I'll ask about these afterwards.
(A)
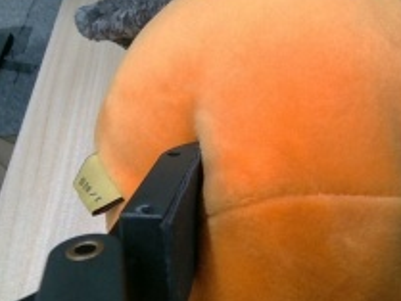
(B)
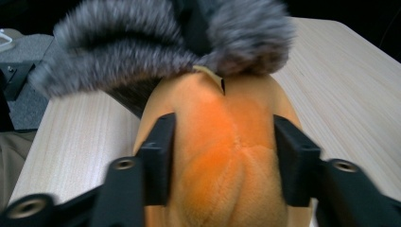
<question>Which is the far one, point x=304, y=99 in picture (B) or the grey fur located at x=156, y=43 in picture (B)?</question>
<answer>Point x=304, y=99 in picture (B) is the more distant one.</answer>
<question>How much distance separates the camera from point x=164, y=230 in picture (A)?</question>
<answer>Somewhere near 0.07 m.</answer>
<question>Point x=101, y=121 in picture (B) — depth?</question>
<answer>I'd estimate 0.21 m.</answer>
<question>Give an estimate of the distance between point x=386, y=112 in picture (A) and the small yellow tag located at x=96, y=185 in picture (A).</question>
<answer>It's about 0.07 m.</answer>
